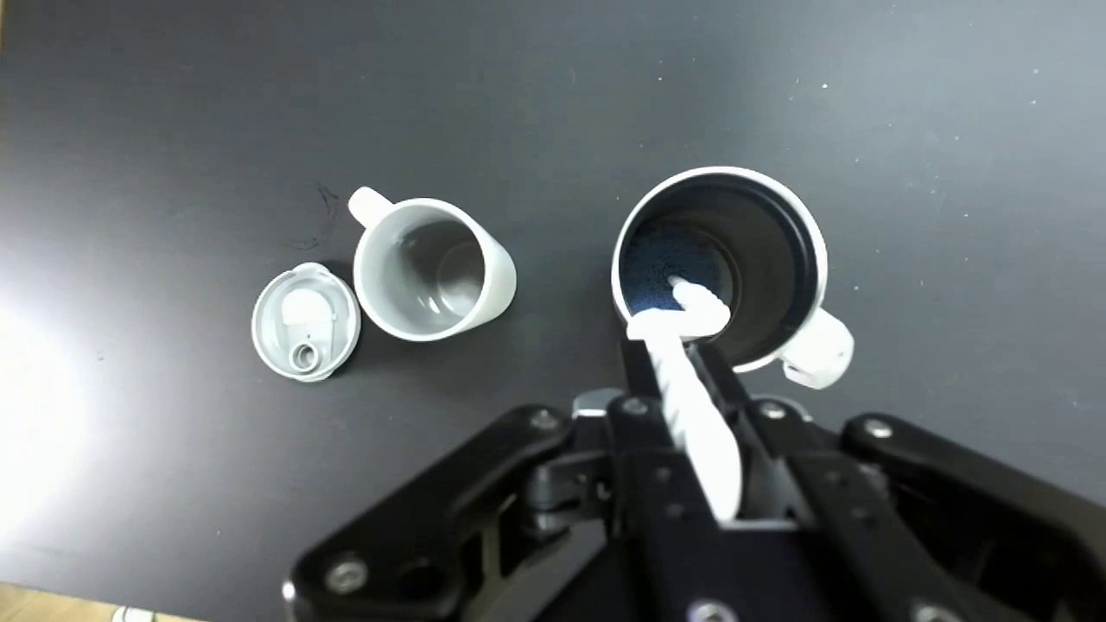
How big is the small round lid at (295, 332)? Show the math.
True span ≈ 8.9 cm
Opposite edges: (265, 363), (345, 284)
Span in the image = √((345 - 265)² + (363 - 284)²) = 112 px
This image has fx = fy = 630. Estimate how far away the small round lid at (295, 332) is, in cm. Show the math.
Depth = focal length · true span / span in the image = 630 · 8.9 / 112 = 50.1 cm
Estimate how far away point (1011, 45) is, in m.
0.458
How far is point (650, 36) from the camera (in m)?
0.488
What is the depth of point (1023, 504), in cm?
9.9
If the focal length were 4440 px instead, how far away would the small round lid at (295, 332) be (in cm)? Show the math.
Depth = focal length · true span / span in the image = 4440 · 8.9 / 112 = 352.8 cm
